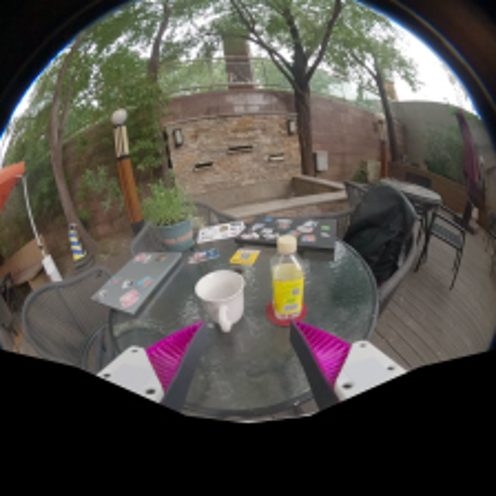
The distance of the white mug at column 220, row 293 from the small bottle at column 286, row 266 is about 7 in.
The small bottle at column 286, row 266 is approximately 2 in in width.
The z-distance from the camera to the matt cream plastic cap at column 286, row 244 is 13 in.
In the real scene, the potted plant at column 169, row 209 and the matt cream plastic cap at column 286, row 244 are separated by 22 in, point to point.
Of the potted plant at column 169, row 209 and the small bottle at column 286, row 266, the camera is closer to the small bottle.
